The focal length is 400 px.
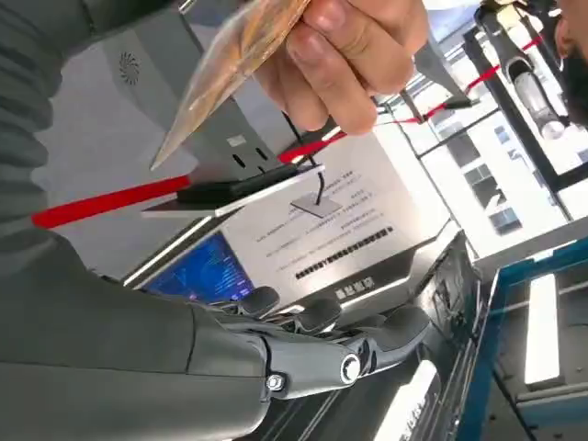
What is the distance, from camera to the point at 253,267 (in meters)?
5.67

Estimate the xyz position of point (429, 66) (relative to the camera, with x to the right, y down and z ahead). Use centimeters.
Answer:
(100.6, -114.1, 290.1)

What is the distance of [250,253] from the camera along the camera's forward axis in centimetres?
565.4

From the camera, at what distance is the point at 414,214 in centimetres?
464.4

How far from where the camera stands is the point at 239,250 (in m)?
5.72

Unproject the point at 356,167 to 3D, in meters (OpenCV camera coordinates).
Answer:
(0.765, -0.647, 4.859)

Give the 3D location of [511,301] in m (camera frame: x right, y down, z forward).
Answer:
(1.927, 0.722, 3.420)

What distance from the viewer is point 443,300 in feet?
8.52

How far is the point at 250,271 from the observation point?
224.21 inches

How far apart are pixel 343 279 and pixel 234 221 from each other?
1.74 m

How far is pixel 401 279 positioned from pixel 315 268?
1135mm

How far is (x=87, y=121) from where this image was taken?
220.9 centimetres

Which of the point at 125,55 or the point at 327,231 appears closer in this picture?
the point at 125,55

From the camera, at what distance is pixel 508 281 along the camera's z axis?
342.8cm

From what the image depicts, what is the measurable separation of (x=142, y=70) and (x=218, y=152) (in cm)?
32.6

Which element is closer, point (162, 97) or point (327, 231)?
point (162, 97)

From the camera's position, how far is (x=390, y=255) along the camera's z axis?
15.831ft

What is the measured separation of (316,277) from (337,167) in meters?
1.48

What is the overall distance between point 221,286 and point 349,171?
2.47m

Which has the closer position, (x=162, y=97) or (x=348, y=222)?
(x=162, y=97)

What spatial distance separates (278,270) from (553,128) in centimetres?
435.0
